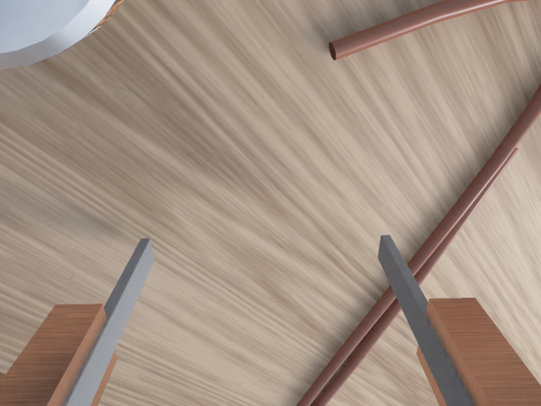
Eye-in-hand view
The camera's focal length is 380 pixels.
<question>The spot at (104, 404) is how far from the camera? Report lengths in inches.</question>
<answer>8.4 inches</answer>
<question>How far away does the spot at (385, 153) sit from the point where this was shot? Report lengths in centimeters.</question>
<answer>16.9 centimeters</answer>
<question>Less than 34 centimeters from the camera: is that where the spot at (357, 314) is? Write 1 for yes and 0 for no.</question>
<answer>1</answer>
